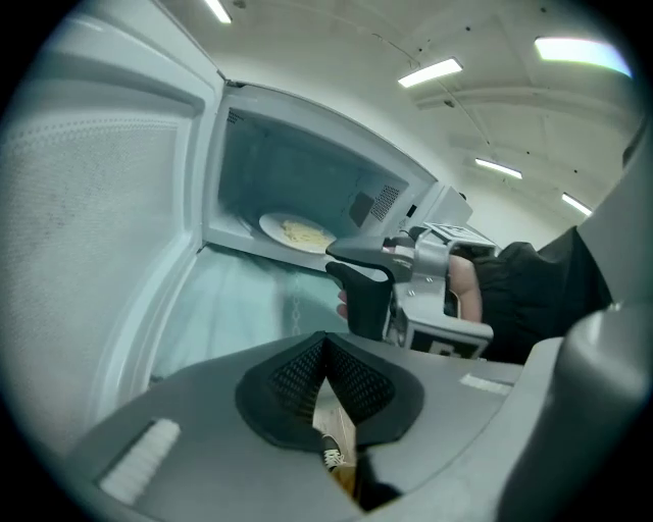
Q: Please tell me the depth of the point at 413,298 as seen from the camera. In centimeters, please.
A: 9.6
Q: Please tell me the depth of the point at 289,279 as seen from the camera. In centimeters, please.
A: 26.0
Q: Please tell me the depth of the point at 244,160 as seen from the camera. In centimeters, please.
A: 29.8
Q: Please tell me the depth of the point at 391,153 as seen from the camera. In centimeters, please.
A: 17.9
